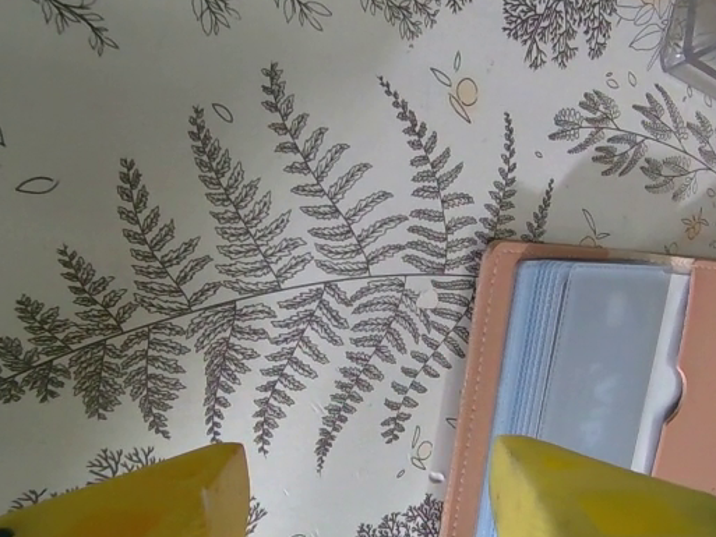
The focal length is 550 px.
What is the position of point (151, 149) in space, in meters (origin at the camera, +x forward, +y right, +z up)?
(0.111, -0.042, 0.024)

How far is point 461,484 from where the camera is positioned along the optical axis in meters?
0.166

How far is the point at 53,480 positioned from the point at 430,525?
11.1 centimetres

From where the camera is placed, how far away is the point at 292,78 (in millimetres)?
123

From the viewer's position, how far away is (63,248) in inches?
4.19

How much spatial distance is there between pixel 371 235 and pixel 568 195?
0.075 m

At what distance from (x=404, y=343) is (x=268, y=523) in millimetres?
59

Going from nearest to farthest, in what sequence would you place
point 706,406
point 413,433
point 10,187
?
point 10,187 → point 413,433 → point 706,406

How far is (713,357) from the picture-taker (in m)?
0.210

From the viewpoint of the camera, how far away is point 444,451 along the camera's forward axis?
16.9cm

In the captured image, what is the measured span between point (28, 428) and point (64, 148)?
0.057m

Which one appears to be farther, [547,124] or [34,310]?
[547,124]

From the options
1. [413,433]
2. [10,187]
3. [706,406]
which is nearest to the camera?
[10,187]

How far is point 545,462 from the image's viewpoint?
0.079 meters

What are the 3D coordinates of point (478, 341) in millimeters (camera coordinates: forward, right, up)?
(159, 35, -21)

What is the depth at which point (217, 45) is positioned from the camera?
114mm

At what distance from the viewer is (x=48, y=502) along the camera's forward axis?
0.071m

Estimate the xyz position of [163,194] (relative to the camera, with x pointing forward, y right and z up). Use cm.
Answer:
(11.4, -4.1, 1.6)

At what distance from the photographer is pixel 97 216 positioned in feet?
0.356

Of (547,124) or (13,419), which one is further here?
(547,124)

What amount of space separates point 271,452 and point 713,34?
0.693 ft

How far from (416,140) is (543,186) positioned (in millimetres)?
51
